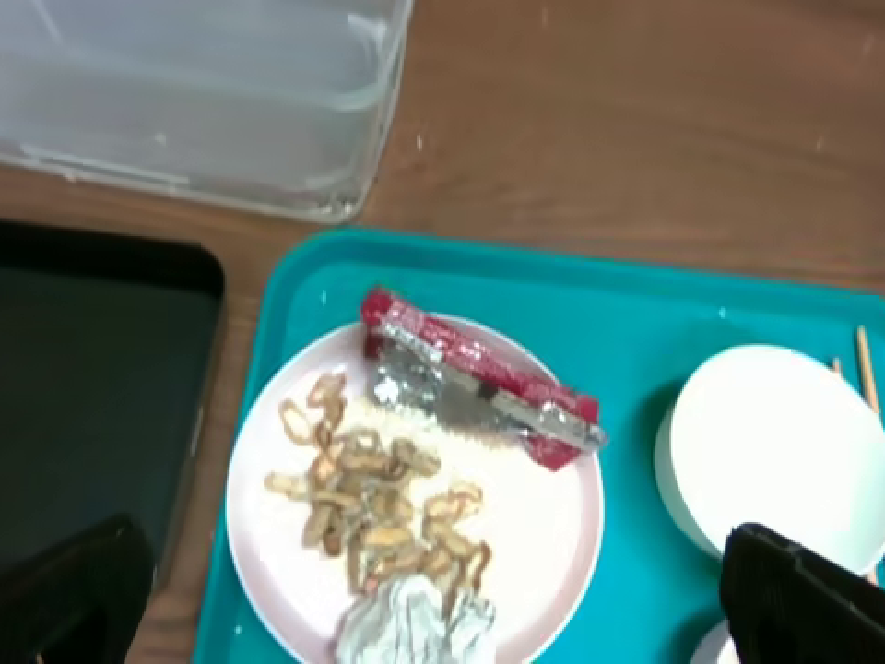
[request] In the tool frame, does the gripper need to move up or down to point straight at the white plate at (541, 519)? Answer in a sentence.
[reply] Move the gripper down.
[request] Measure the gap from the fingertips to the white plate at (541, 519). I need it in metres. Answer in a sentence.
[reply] I'd put it at 0.231 m.
